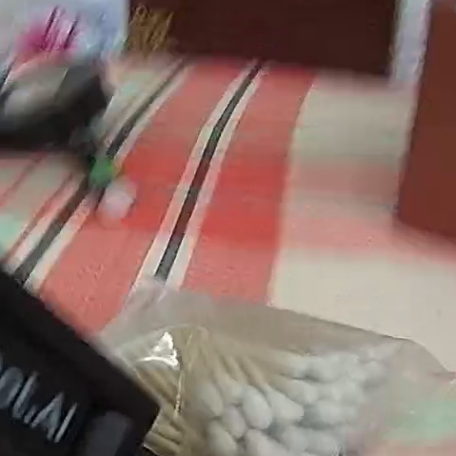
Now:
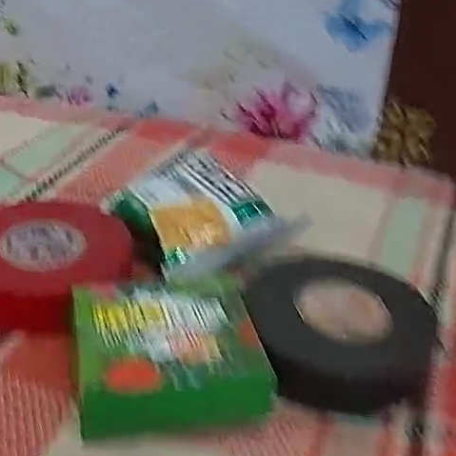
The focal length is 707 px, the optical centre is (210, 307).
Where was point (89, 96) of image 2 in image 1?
out of view
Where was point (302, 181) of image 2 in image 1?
hidden
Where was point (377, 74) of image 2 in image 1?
out of view
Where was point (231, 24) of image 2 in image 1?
out of view
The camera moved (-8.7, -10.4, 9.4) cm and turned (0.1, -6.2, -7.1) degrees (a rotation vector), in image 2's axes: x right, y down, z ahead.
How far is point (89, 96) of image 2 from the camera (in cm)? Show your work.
Match in image 1: out of view, so can't triangulate
Depth ≈ 48.2 cm
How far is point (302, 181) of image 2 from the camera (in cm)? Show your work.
Match in image 1: hidden, so can't triangulate
Depth ≈ 37.9 cm
